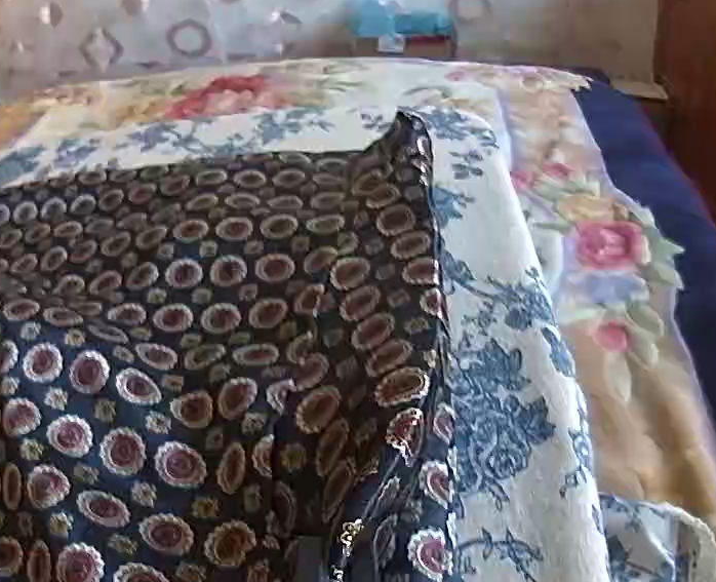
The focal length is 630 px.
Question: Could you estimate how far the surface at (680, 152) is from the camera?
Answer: I'd say 179.2 centimeters.

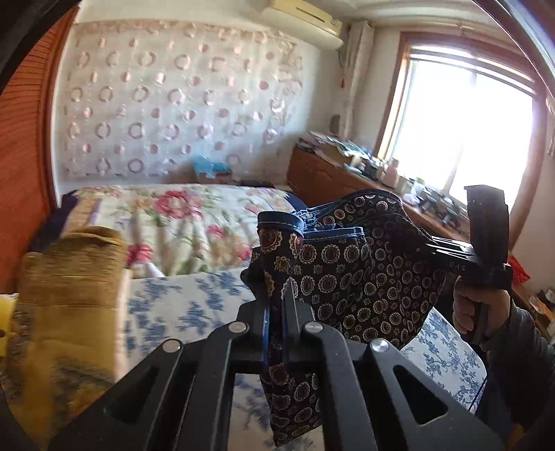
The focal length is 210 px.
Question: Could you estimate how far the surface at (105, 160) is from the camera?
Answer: I'd say 133.6 centimeters.

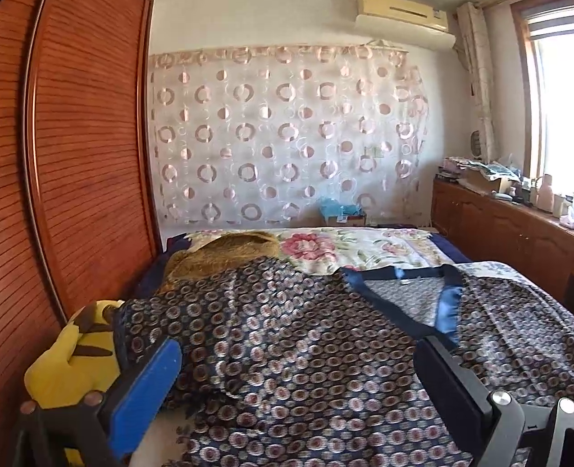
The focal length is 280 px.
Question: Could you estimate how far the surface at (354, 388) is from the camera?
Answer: I'd say 24.9 centimeters.

